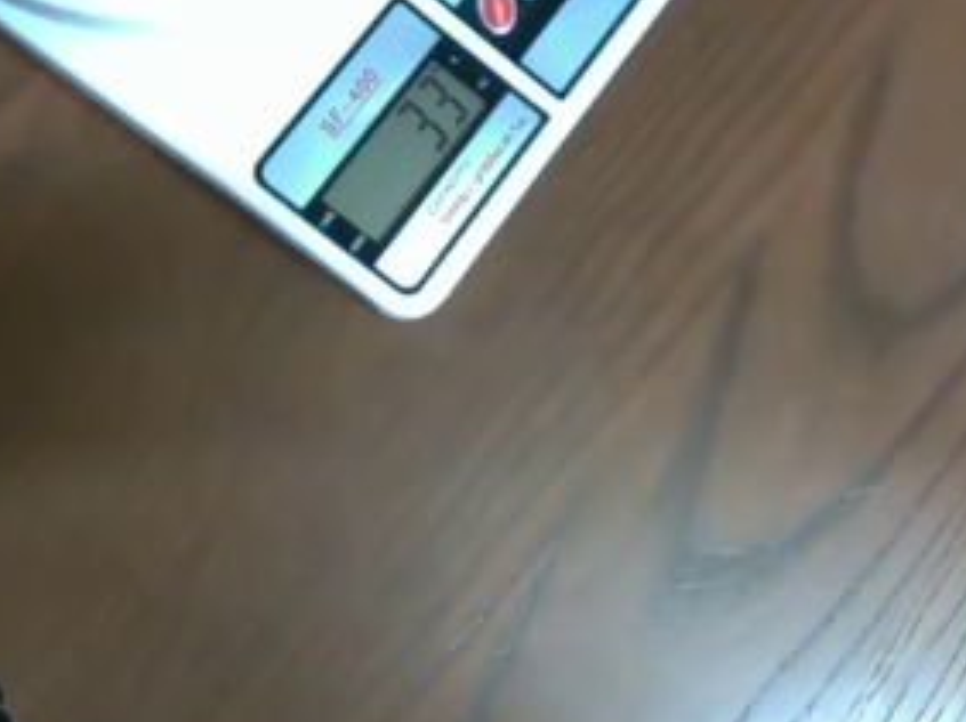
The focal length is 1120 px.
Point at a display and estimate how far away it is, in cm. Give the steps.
Position in the image: (429, 118)
Edges: (348, 222), (459, 83)
Size in the image = √((459 - 348)² + (222 - 83)²) = 178 px
Physical size ≈ 5.1 cm
Distance from the camera = focal length · physical size / size in the image = 1120 · 5.1 / 178 = 32.1 cm
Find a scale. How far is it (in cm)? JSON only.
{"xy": [361, 56], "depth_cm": 30.9}
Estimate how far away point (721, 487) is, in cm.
32.9
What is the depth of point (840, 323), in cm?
34.2
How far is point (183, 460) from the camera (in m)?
0.306
